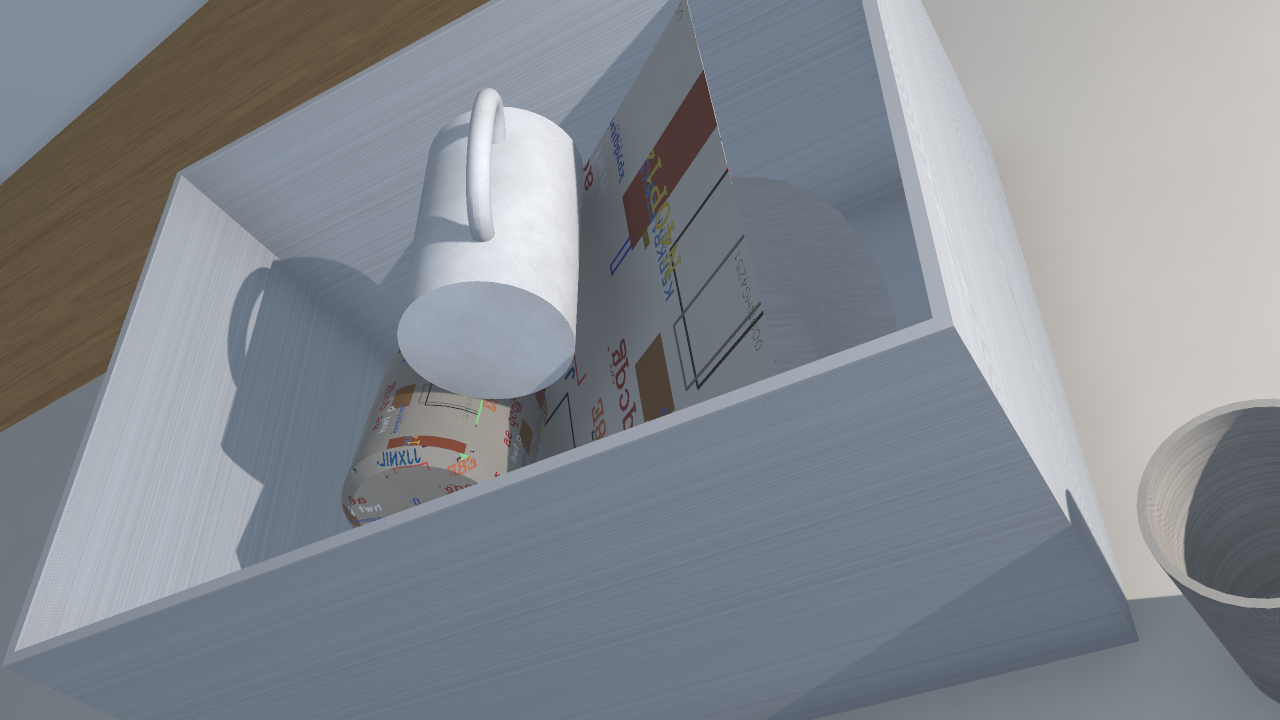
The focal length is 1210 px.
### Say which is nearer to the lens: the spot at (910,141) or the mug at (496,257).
spot at (910,141)

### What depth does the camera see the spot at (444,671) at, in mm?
496

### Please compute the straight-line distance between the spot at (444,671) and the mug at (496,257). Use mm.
171

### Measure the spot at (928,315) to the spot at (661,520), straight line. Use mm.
270

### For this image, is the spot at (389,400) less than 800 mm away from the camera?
yes

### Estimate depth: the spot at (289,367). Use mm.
702

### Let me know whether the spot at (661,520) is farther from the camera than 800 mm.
no

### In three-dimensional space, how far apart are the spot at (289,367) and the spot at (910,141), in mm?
434

